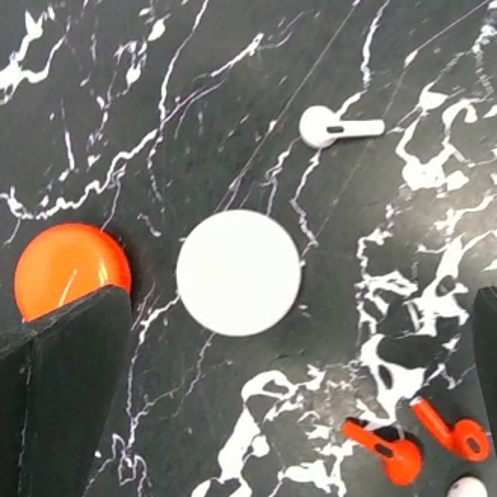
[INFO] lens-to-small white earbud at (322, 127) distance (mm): 233
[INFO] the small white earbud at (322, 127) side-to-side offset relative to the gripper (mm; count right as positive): 6
